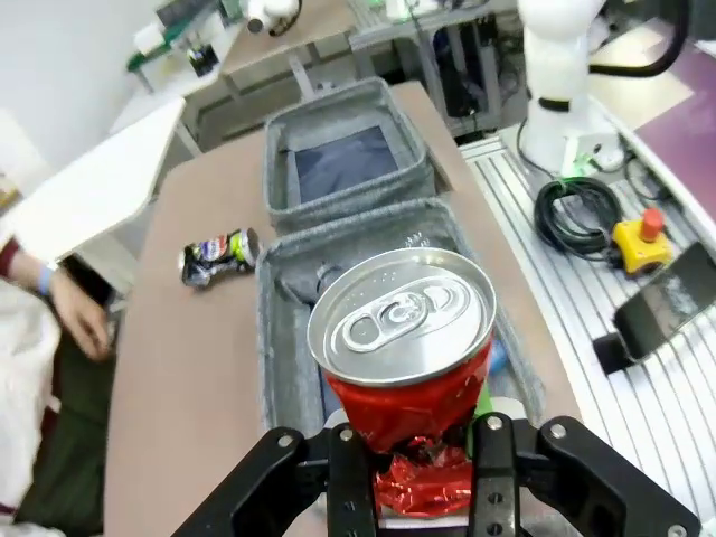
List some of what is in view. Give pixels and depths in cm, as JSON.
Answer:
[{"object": "red can", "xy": [401, 336], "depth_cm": 10.1}]

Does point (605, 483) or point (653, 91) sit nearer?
point (605, 483)

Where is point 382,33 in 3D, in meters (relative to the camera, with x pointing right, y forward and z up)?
(0.093, 1.421, 0.964)

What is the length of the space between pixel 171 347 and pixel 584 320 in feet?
1.973

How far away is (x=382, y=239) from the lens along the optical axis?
1.546 feet

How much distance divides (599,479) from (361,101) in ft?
2.318

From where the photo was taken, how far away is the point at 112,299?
1966 mm

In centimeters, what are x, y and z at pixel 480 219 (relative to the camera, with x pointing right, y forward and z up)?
(15.9, 51.2, 7.2)

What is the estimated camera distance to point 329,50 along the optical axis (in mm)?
2798

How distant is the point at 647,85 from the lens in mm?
647

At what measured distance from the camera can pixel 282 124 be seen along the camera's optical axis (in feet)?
2.264

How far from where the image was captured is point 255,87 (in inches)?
124.54

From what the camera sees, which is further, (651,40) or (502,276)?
(651,40)

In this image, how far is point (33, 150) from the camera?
4.155 ft

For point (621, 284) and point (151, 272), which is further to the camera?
point (151, 272)

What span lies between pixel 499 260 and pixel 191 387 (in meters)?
0.420

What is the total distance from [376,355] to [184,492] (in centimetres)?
43.6

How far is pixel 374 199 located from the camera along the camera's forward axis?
0.494 meters
